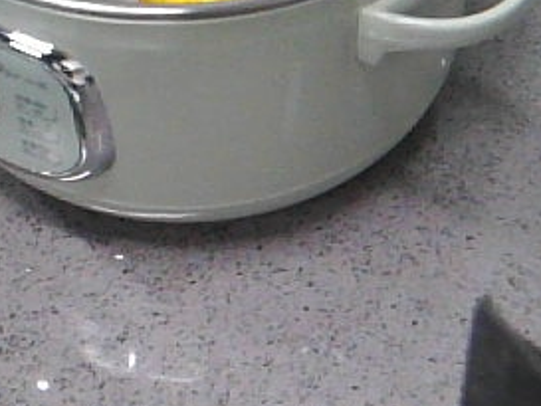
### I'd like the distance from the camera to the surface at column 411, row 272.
41.2 centimetres.

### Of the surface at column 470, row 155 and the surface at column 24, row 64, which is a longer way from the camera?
The surface at column 470, row 155.

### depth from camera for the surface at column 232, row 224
42.3 centimetres.

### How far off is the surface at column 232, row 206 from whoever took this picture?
38.6 centimetres.

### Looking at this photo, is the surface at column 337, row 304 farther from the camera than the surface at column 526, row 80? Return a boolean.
False

